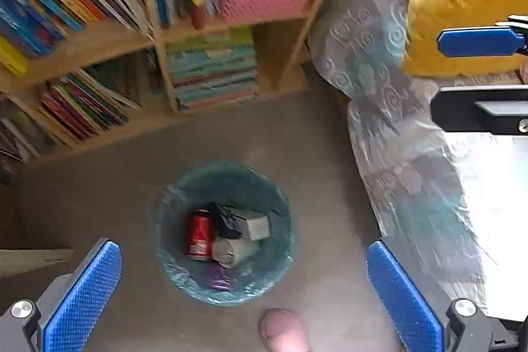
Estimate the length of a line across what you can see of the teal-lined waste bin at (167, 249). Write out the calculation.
Physical span ≈ 25.1 cm
Opposite edges: (224, 162), (224, 306)
Apparent span = 306 - 162 = 144 px
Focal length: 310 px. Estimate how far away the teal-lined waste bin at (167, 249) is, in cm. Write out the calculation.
Depth = focal length × physical span / apparent span = 310 × 25.1 / 144 = 54.0 cm
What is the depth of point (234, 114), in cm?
86.9
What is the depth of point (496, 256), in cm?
38.3
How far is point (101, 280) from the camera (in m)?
0.091
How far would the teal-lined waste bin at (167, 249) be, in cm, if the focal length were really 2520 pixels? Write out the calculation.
Depth = focal length × physical span / apparent span = 2520 × 25.1 / 144 = 439.2 cm
